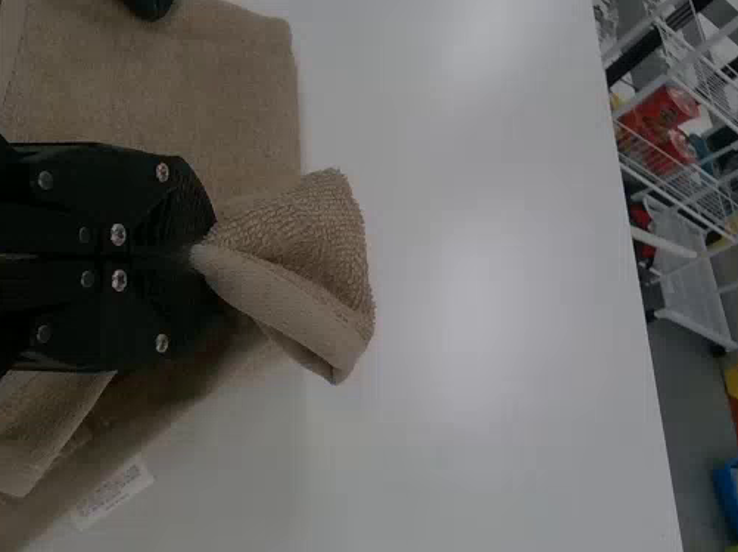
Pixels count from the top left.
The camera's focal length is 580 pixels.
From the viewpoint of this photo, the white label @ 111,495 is 25.6 centimeters away.
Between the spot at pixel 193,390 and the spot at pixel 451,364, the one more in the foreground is the spot at pixel 193,390.
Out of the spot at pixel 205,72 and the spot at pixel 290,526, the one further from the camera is the spot at pixel 205,72.
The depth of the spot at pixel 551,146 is 55.5 centimeters.
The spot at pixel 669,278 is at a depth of 197.7 centimeters.
